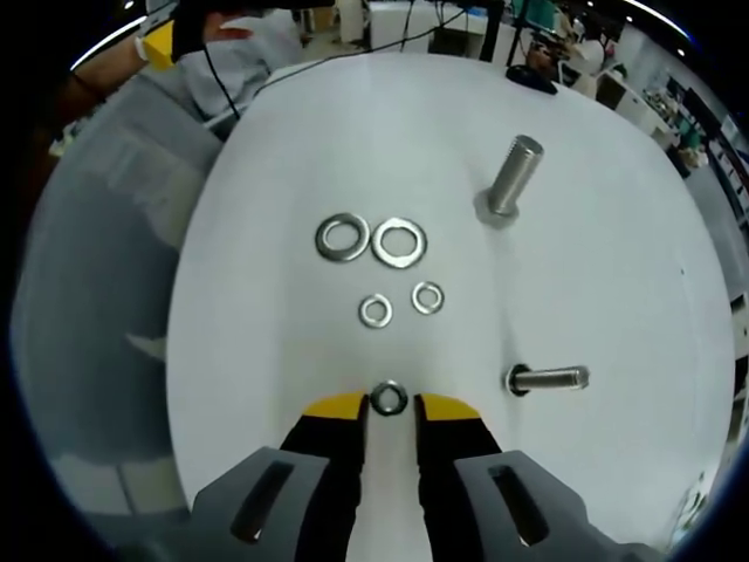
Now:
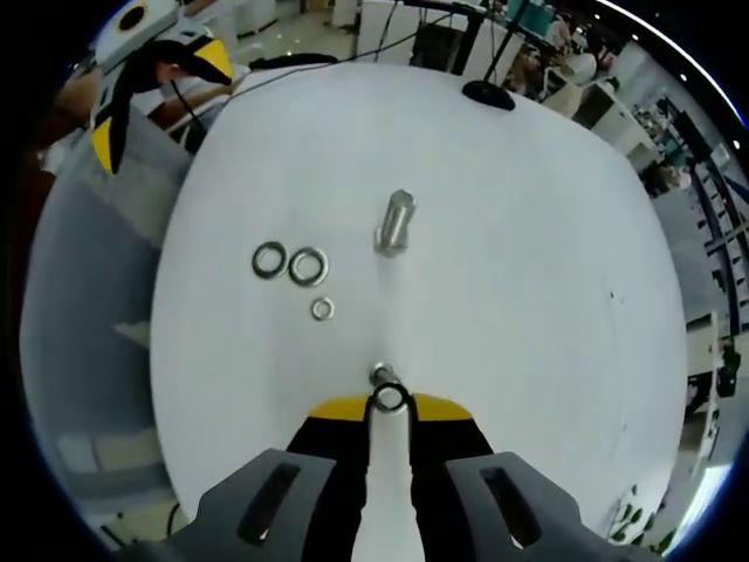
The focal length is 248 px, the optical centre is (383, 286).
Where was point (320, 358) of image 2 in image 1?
[427, 366]
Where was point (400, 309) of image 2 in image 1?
[521, 291]
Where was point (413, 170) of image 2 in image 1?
[492, 141]
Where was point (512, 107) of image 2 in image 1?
[554, 91]
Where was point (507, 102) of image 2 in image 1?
[549, 87]
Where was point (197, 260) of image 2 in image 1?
[233, 244]
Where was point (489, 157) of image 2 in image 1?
[554, 134]
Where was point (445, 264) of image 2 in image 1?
[552, 237]
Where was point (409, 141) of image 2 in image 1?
[476, 115]
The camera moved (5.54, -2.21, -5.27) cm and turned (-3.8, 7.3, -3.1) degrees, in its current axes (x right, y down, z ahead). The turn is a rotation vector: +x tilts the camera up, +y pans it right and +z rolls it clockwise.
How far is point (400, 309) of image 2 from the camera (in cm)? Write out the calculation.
In image 1: (521, 291)
Lens distortion: too large to triangulate
Depth ≈ 20.5 cm
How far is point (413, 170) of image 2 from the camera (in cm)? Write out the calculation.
In image 1: (492, 141)
Lens distortion: too large to triangulate
Depth ≈ 25.2 cm
